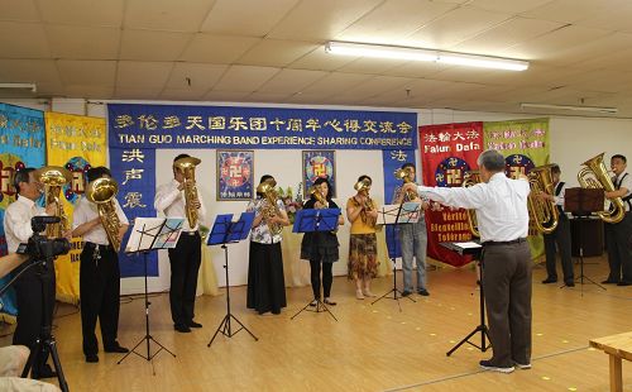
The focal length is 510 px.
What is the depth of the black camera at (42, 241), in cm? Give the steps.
Opposite edges: (18, 248), (70, 248)
Real size: about 29.2 cm
Apparent size = 70 - 18 = 52 px
Distance = focal length * real size / apparent size = 510 * 29.2 / 52 = 286.4 cm
